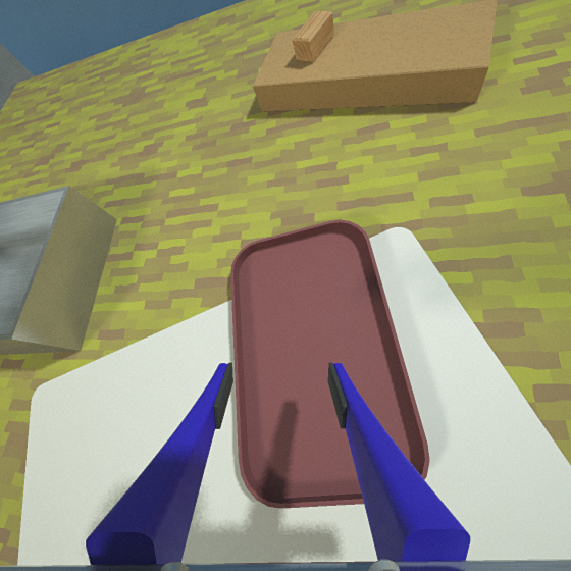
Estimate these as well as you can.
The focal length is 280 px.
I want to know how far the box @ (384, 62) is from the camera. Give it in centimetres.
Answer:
The camera is 22.0 centimetres from the box @ (384, 62).
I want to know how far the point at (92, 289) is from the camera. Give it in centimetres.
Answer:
The camera is 24.7 centimetres from the point at (92, 289).
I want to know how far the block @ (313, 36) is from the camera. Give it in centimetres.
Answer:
The camera is 23.0 centimetres from the block @ (313, 36).
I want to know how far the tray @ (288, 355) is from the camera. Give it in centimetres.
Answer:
The camera is 17.9 centimetres from the tray @ (288, 355).
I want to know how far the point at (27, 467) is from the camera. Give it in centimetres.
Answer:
The camera is 20.5 centimetres from the point at (27, 467).
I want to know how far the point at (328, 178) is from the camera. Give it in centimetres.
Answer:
The camera is 22.7 centimetres from the point at (328, 178).
